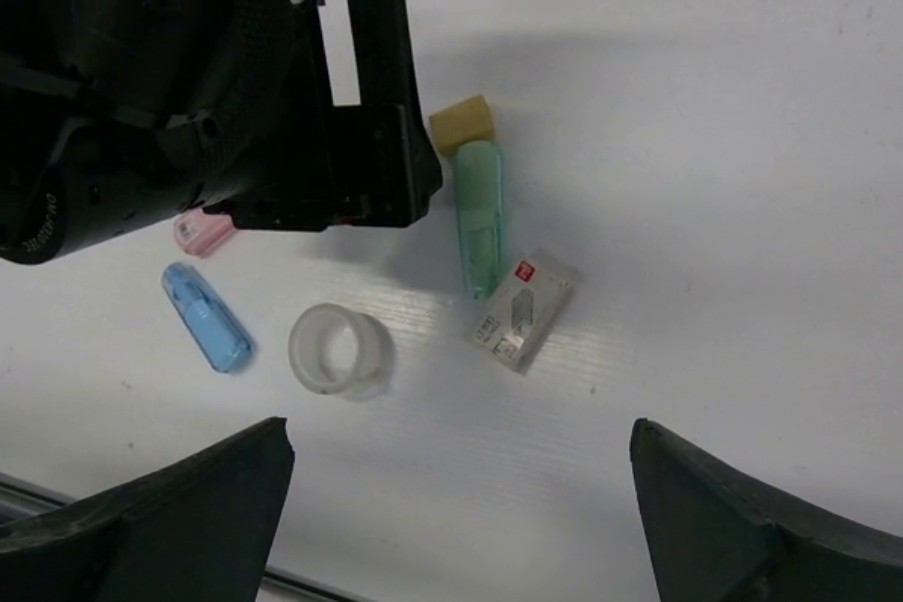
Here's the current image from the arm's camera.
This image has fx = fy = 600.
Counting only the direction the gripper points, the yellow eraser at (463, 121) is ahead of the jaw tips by 22 centimeters.
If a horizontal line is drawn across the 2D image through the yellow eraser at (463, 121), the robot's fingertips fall below it.
